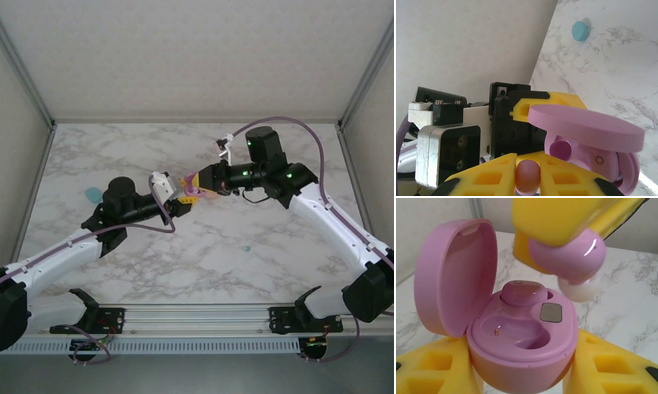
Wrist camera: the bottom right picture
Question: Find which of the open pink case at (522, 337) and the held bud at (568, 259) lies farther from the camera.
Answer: The open pink case

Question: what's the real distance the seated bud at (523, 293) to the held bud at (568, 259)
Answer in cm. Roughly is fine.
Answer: 4 centimetres

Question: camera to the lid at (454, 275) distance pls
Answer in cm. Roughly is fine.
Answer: 8 centimetres

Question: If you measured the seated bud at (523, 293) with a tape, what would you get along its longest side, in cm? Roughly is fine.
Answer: 2 centimetres

